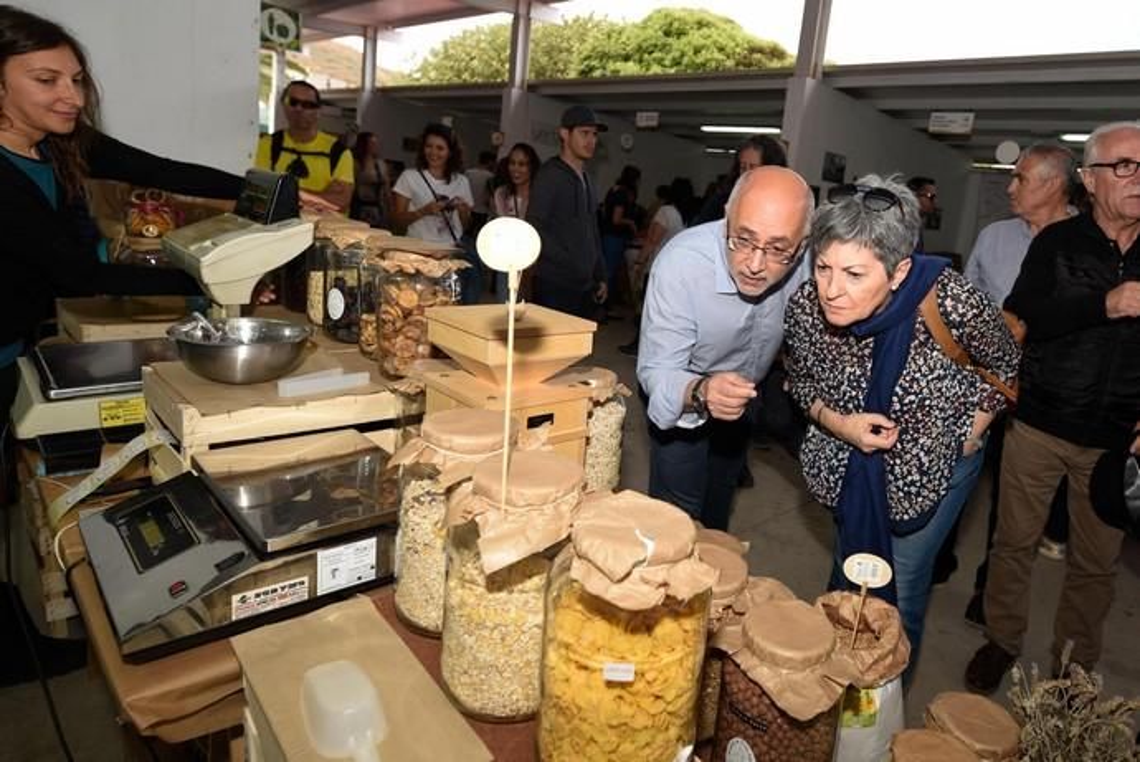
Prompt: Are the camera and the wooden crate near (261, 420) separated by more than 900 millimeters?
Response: yes

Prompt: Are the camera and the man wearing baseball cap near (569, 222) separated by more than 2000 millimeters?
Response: yes

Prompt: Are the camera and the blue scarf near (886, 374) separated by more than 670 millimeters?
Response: yes

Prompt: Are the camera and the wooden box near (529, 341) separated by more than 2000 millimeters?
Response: no

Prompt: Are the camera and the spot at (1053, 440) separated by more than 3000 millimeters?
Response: no

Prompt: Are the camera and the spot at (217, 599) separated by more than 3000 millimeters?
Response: no

